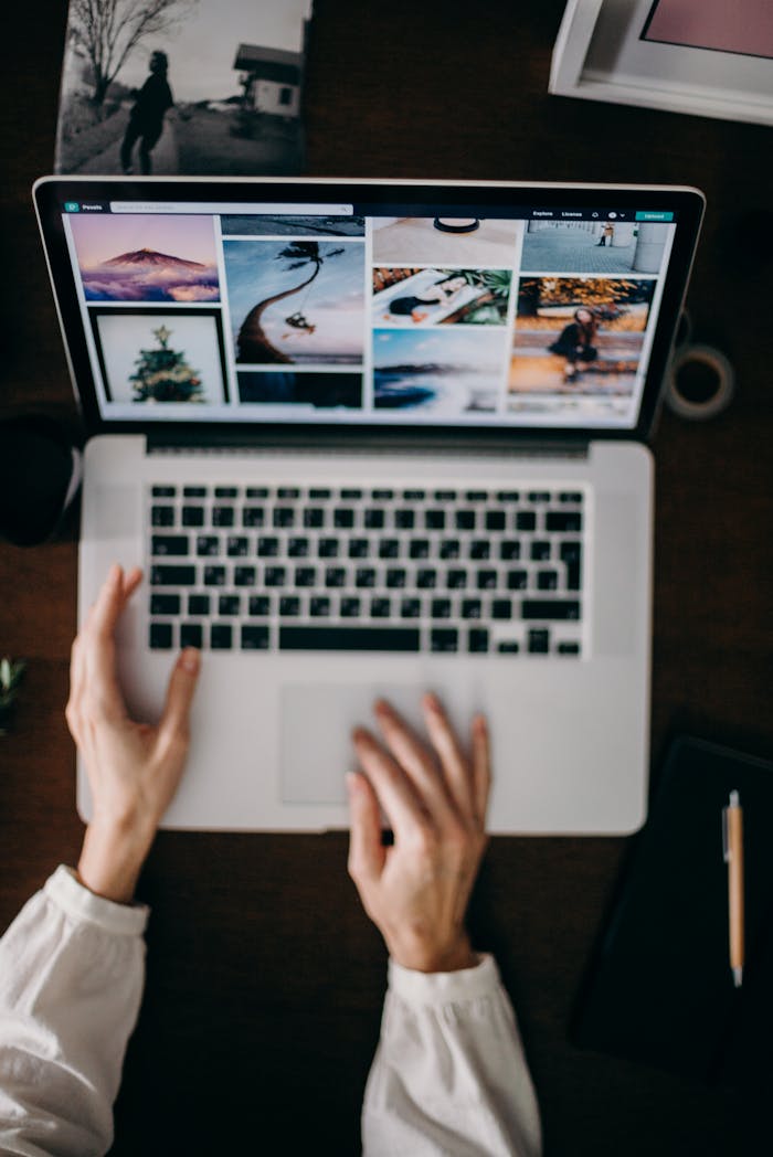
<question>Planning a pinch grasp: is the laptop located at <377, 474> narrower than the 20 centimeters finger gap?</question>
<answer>no</answer>
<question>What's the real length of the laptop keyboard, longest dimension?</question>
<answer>about 27.4 centimeters</answer>
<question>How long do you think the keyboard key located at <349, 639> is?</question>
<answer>about 8.8 centimeters</answer>
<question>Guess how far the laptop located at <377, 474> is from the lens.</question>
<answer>about 80.1 centimeters</answer>
